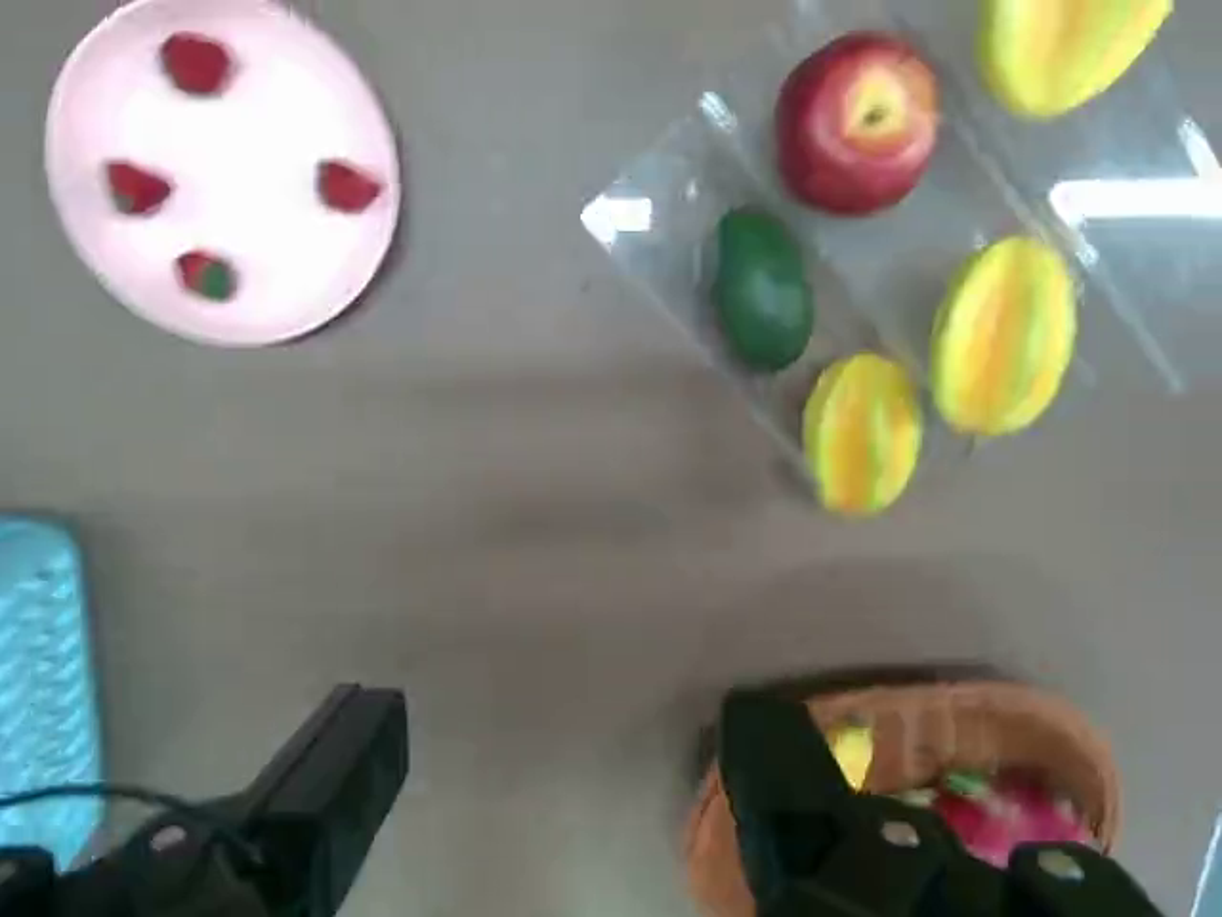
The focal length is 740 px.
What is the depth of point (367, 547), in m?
0.530
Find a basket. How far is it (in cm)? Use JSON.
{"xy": [969, 725], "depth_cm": 58.8}
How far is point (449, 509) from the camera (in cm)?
52.8
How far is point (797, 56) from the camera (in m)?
0.467
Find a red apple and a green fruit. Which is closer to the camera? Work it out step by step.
Red apple: at (860, 104), depth: about 33.3 cm
Green fruit: at (760, 291), depth: about 42.4 cm
Depths: 33.3 < 42.4
Closer to the camera: red apple
